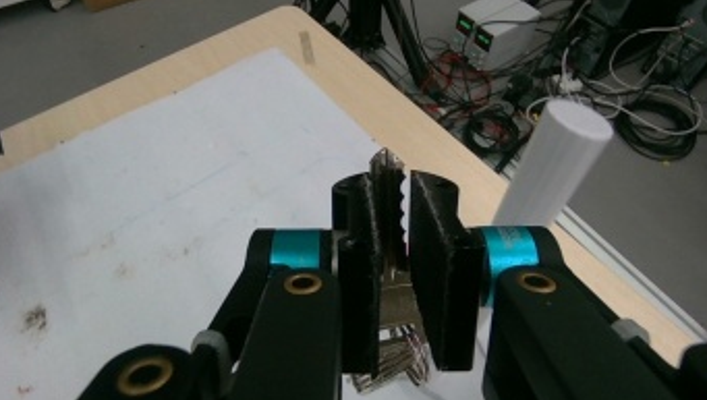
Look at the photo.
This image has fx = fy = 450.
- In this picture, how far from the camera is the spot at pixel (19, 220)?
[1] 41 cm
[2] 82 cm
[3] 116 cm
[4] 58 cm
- [1]
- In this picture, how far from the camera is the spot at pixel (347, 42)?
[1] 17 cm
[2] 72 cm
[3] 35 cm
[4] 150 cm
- [4]
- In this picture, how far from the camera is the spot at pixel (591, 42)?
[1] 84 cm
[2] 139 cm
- [2]
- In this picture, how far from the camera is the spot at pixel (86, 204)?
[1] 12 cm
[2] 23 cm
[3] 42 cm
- [3]
